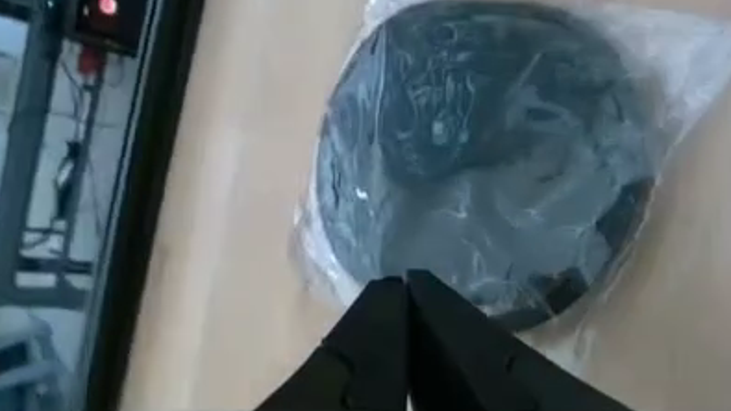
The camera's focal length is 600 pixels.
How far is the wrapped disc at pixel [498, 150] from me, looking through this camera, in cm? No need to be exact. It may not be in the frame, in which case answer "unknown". 11 cm
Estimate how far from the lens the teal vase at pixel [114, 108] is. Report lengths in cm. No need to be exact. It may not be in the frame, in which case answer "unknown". unknown
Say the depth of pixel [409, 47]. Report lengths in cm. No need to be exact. 13 cm
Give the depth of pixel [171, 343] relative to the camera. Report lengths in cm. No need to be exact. 24 cm
